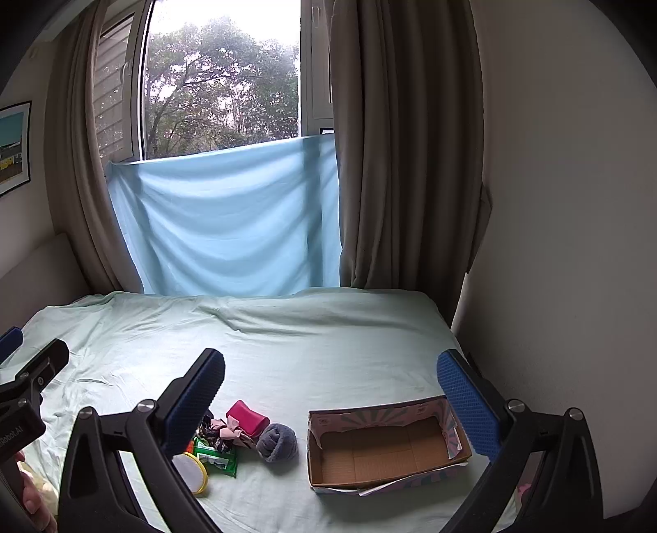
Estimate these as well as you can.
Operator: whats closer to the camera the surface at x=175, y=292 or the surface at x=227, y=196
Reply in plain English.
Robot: Comparing the surface at x=175, y=292 and the surface at x=227, y=196, the smaller distance from the camera belongs to the surface at x=227, y=196.
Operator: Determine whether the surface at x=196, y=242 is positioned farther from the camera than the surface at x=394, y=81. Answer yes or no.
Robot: yes
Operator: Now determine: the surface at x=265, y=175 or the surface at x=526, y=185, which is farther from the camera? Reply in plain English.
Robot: Given the surface at x=265, y=175 and the surface at x=526, y=185, the farther one from the lens is the surface at x=265, y=175.
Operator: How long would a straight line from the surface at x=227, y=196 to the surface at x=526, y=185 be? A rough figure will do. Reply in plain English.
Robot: The surface at x=227, y=196 and the surface at x=526, y=185 sit about 1133 mm from each other.
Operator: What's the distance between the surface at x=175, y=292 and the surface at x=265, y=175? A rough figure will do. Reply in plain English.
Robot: Measured in 3D, the distance from the surface at x=175, y=292 to the surface at x=265, y=175 is 828 mm.
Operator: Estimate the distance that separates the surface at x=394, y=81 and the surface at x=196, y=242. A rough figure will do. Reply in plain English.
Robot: As the crow flies, the surface at x=394, y=81 to the surface at x=196, y=242 is 1092 mm.
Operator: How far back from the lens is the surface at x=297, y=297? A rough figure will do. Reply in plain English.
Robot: The picture puts the surface at x=297, y=297 at a depth of 911 mm.
